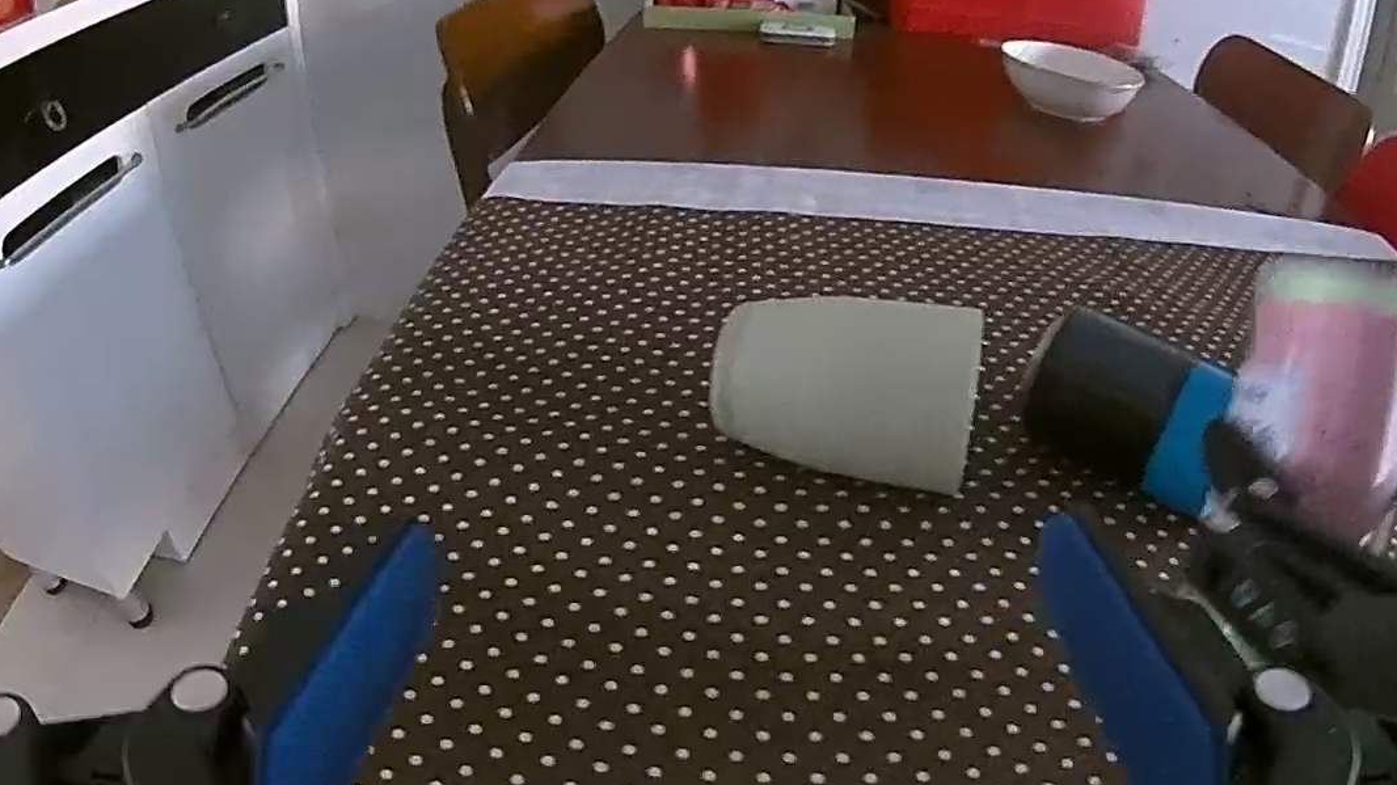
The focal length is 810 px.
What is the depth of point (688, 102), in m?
0.805
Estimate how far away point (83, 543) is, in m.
0.873
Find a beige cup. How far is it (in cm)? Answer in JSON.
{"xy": [834, 385], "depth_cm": 32.0}
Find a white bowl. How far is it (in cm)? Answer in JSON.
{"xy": [1073, 84], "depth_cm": 80.8}
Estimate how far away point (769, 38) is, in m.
1.056
